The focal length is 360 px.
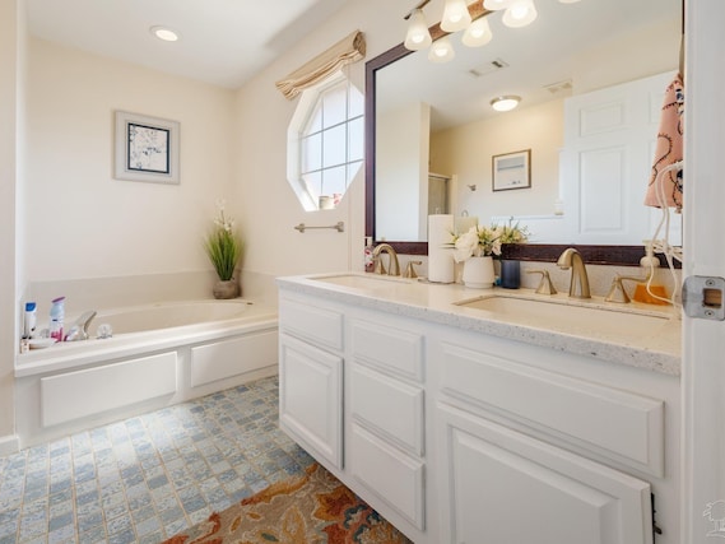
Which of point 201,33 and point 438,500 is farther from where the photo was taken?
point 201,33

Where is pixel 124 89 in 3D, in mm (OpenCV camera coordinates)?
(-1878, -1438, 2873)

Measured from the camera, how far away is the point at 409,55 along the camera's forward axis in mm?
1813

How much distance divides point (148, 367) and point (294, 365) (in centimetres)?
105

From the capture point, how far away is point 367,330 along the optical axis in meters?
1.20

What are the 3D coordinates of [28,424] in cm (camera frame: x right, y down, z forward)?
(-160, 74, 176)

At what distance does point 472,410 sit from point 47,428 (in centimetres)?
208

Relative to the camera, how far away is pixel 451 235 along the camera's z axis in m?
1.57

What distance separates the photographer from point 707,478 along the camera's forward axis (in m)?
0.50

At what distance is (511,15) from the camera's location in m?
1.34

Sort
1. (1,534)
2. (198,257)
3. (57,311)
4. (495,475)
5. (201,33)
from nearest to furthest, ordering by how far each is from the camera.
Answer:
(495,475) < (1,534) < (57,311) < (201,33) < (198,257)

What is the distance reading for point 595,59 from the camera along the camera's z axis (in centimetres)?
119

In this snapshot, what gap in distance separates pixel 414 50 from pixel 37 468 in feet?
8.35

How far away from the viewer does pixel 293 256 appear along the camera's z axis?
276 centimetres

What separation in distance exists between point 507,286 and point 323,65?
71.1 inches

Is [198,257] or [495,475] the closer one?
[495,475]

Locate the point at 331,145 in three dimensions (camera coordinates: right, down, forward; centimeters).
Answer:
(-21, -87, 248)

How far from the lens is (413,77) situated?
71.3 inches

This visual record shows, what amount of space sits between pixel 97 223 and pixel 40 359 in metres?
1.40

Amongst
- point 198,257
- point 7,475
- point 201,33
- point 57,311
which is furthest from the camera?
point 198,257

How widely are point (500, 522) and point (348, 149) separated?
6.78 feet

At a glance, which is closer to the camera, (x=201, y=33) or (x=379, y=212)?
(x=379, y=212)

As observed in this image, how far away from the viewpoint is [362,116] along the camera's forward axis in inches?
86.3
